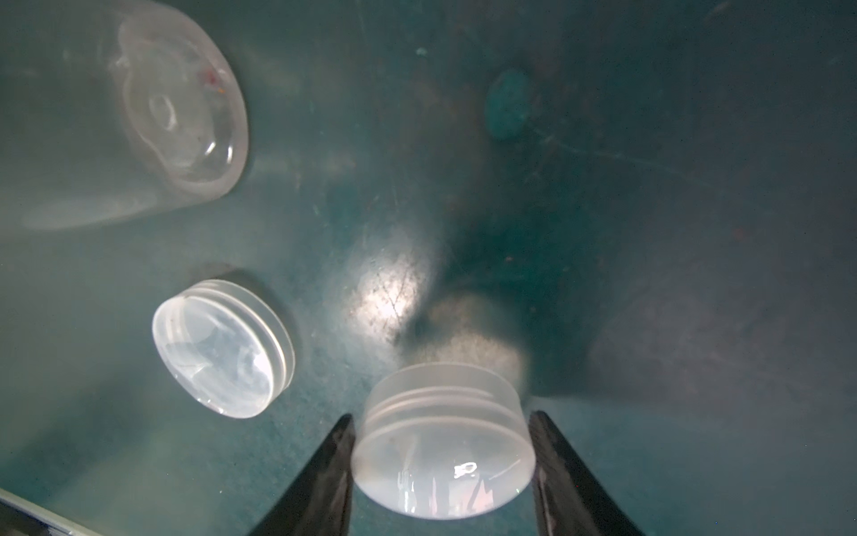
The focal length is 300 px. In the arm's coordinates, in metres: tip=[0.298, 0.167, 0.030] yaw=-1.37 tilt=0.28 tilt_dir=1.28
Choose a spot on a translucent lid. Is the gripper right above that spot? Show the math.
Translucent lid: at (443, 445)
Where the gripper would land: (441, 432)
Error right in the image ≈ 0.005 m
Error up in the image ≈ 0.012 m (as if seen from straight overhead; perspective puts the point's pixel below the landing spot)
Image right, in the arm's axes = (cos(yaw), sin(yaw)) = (cos(-1.37), sin(-1.37)) = (0.199, -0.980)
Image up, in the arm's axes = (-sin(yaw), cos(yaw)) = (0.980, 0.199)
Move = error right · image right + error up · image up = 0.005 · (0.199, -0.980) + 0.012 · (0.980, 0.199) = (0.013, -0.003) m
Target = tip + move = (0.298, 0.167) + (0.013, -0.003) = (0.311, 0.164) m
Distance to move = √(0.013² + (-0.003)²) = 0.013 m
Lined up (within 0.02 m)? 0.013 < 0.02, so yes
